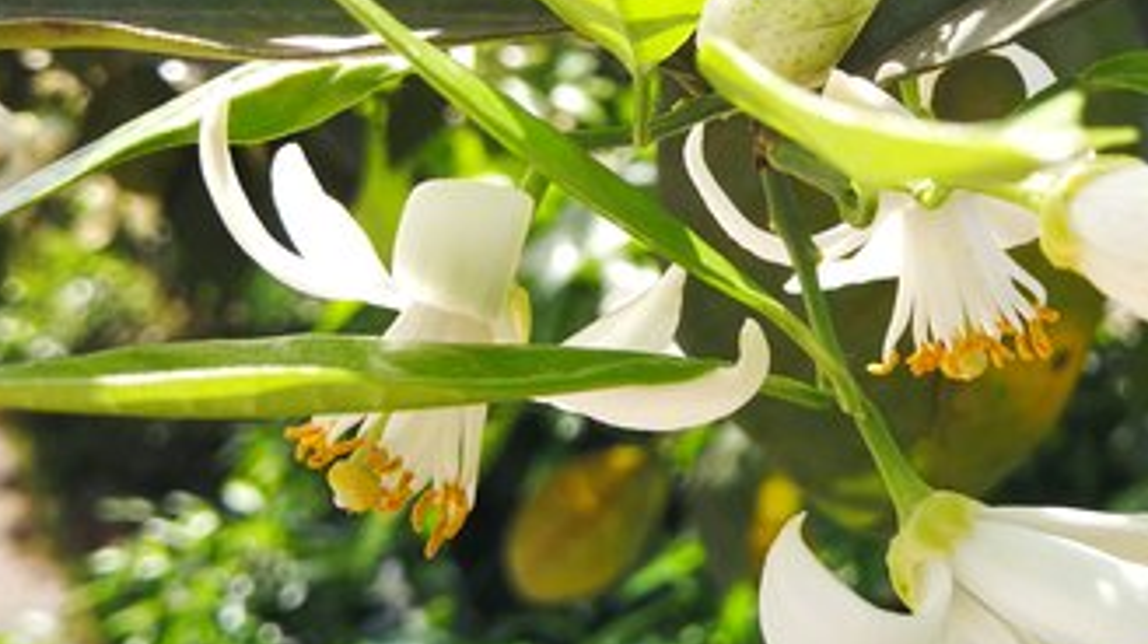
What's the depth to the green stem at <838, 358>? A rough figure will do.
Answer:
21 centimeters
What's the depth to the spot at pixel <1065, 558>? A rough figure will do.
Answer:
22 centimeters
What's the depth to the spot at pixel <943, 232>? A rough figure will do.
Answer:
23 centimeters
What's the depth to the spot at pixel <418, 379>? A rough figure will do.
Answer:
19 centimeters
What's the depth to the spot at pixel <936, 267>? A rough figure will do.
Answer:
23 centimeters
